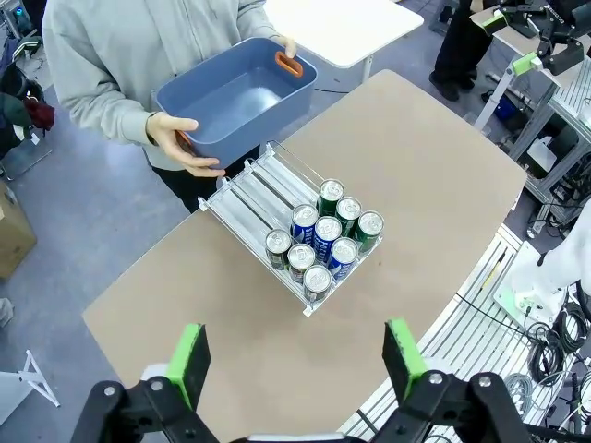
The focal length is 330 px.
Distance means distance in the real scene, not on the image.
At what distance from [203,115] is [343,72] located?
1.957 meters

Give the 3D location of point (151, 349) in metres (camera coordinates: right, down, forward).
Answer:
(-0.326, 0.281, 0.664)

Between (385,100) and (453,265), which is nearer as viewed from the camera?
(453,265)

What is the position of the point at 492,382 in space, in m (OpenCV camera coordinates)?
(0.066, 0.053, 0.089)

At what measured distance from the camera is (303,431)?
0.600 meters

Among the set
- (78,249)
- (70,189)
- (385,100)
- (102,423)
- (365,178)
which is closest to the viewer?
(102,423)

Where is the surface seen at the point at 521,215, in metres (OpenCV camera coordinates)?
(1.433, -0.055, 1.793)

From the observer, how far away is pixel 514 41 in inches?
47.17

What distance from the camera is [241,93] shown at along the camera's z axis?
26.54 inches

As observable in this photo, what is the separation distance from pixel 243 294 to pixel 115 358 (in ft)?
1.137

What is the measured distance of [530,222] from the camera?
1.751 metres

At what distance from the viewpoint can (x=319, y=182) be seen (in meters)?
0.835

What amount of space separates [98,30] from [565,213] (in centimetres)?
240.7

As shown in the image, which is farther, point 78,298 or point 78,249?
point 78,249

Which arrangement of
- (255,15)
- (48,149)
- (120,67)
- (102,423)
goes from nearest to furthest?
1. (102,423)
2. (120,67)
3. (255,15)
4. (48,149)

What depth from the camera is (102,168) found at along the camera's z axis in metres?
1.911

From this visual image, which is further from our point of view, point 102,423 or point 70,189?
point 70,189

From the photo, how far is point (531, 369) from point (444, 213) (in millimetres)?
559

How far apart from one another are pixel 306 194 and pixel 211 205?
0.768 feet

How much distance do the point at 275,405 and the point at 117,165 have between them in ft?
6.126

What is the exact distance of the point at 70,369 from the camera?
54.20 inches

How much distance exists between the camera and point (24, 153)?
1.991m

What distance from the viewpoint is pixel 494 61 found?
2.508 m
